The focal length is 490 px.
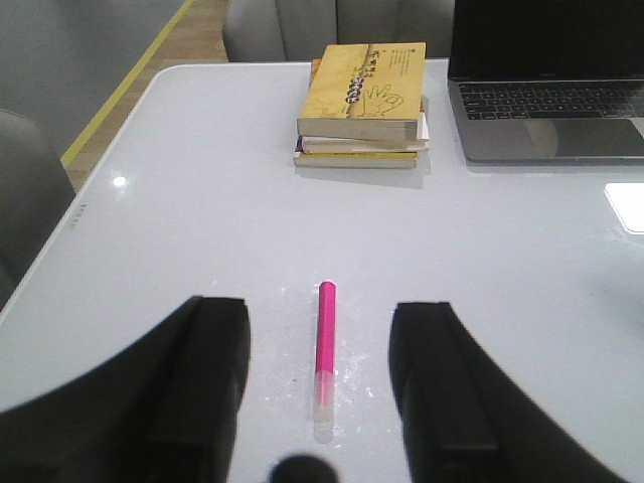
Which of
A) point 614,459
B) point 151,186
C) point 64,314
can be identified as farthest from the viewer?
point 151,186

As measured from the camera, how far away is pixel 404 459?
36.0 centimetres

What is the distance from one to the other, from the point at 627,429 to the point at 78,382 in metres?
0.415

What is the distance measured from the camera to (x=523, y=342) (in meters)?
0.426

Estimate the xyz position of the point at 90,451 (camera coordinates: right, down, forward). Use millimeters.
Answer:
(-29, 29, 61)

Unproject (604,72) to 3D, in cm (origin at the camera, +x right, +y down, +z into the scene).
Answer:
(41.9, -21.8, 74.0)

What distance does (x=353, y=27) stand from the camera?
1091 mm

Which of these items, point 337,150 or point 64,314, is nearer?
point 64,314

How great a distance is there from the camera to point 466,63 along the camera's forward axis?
0.745 metres

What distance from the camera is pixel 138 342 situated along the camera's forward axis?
0.090 metres

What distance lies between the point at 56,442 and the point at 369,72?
65.2 cm

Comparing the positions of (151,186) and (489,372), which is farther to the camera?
(151,186)

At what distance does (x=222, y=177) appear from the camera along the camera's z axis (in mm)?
619

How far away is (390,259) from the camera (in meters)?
0.504

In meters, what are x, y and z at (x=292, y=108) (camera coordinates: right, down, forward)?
(-0.046, -0.166, 0.737)

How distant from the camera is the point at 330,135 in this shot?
604mm

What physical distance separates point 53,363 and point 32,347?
1.22 inches

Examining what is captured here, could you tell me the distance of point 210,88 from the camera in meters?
0.791

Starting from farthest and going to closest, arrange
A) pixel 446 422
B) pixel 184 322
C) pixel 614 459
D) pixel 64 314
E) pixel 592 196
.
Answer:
1. pixel 592 196
2. pixel 64 314
3. pixel 614 459
4. pixel 184 322
5. pixel 446 422

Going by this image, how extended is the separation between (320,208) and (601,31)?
494mm

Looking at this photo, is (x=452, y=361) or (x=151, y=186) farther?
(x=151, y=186)

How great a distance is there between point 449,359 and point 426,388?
0.42 inches

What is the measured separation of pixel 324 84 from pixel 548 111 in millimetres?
308
